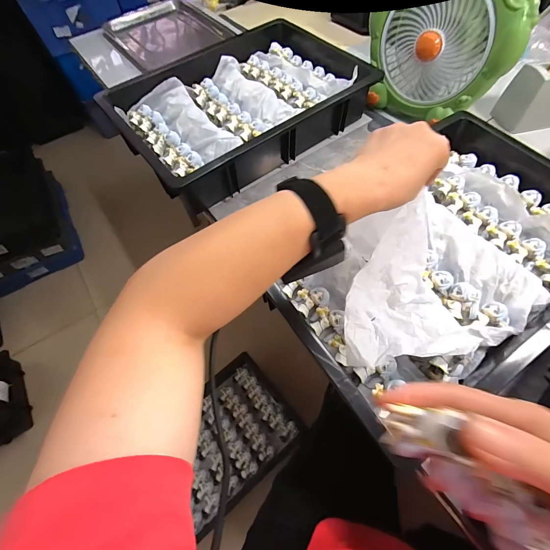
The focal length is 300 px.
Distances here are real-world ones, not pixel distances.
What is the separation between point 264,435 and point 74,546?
90.1cm

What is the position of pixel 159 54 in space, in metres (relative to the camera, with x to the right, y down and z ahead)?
(-0.276, -0.528, 0.726)

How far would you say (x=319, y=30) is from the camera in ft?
2.659

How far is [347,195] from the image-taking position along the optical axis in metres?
0.234

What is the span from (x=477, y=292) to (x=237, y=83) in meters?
0.563

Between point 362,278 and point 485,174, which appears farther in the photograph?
point 485,174

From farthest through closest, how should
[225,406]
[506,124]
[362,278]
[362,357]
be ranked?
[225,406], [506,124], [362,278], [362,357]

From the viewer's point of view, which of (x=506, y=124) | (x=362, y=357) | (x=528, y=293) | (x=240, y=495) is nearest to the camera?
(x=362, y=357)

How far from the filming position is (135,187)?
1824 mm

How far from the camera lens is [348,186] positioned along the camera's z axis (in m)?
0.236

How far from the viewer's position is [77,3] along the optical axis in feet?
4.408

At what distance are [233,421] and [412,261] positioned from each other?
838mm

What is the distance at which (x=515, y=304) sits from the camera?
37.2 cm

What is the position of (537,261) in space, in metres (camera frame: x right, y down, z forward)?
(0.353, -0.019, 0.409)

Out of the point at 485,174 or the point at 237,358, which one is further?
the point at 237,358

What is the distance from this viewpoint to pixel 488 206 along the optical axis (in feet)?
1.440

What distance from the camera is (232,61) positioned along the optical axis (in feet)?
2.025

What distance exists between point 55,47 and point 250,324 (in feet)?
5.343

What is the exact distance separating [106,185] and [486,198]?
1.895m

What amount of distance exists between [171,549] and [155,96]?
0.674m

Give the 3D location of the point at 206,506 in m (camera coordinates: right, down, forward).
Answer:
(-0.196, 0.659, 0.865)

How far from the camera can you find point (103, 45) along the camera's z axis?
834mm

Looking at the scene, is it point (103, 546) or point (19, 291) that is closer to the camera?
point (103, 546)
